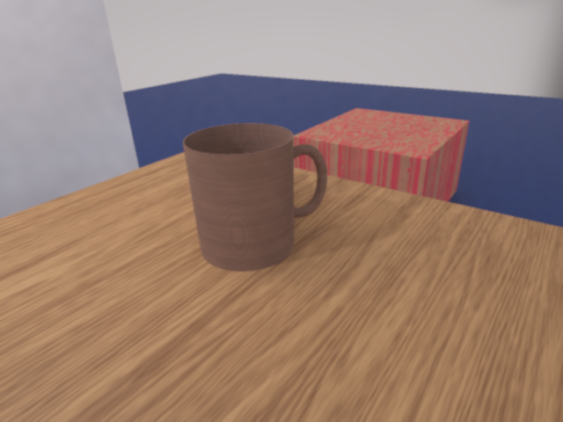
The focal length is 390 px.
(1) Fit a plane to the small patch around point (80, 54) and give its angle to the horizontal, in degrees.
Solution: Around 90 deg.
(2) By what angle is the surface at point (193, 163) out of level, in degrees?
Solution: Around 89 deg.
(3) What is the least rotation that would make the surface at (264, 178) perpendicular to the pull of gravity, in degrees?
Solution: Around 90 deg.
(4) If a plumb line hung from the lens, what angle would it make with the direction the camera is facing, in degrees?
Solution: Around 63 deg.
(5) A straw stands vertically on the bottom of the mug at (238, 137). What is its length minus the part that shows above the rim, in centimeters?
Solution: Around 10.7 centimeters.
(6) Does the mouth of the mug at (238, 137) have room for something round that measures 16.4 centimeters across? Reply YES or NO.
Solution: NO.
